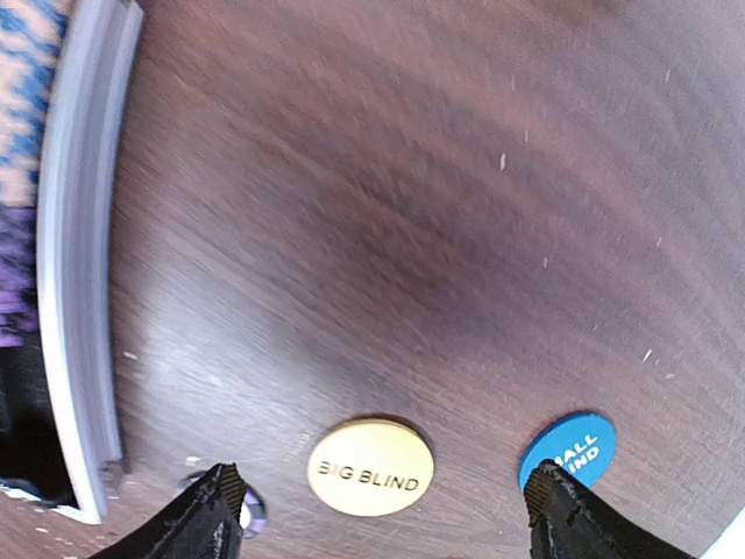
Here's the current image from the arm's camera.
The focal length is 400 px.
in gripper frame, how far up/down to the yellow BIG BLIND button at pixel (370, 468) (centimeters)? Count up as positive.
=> -3.5
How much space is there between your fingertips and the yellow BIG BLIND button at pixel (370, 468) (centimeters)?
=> 5.0
